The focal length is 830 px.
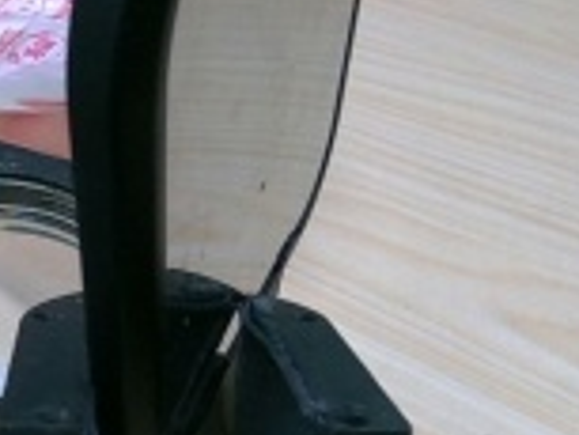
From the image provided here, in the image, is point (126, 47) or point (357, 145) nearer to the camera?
point (126, 47)

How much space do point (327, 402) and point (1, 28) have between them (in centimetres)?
24.3

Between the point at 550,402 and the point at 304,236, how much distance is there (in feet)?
0.289

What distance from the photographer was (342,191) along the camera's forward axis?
30.1cm

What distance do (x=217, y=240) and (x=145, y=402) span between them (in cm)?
2.0

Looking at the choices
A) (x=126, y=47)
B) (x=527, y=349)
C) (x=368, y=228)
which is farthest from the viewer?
(x=368, y=228)

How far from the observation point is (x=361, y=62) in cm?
37.3

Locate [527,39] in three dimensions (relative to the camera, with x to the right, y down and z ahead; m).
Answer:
(0.100, -0.076, 0.403)

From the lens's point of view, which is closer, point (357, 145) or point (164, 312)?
point (164, 312)

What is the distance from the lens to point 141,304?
7.2 cm

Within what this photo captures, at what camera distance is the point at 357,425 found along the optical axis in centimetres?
7.7

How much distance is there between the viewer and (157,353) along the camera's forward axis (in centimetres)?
7.6

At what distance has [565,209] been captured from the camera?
307 mm

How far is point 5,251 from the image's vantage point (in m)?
0.253

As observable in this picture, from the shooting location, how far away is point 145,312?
0.072 m

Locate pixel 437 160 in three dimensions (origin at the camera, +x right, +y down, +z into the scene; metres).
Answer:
(0.051, -0.020, 0.321)

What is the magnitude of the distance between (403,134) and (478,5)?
123 millimetres

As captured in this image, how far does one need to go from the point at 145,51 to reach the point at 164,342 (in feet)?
0.095

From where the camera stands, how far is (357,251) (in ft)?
0.908

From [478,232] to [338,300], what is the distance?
0.199 feet

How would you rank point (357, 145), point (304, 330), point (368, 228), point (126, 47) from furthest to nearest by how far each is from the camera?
point (357, 145) > point (368, 228) > point (304, 330) > point (126, 47)

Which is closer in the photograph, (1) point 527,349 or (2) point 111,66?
(2) point 111,66

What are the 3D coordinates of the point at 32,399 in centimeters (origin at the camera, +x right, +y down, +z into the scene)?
(-2.4, 1.7, 7.4)
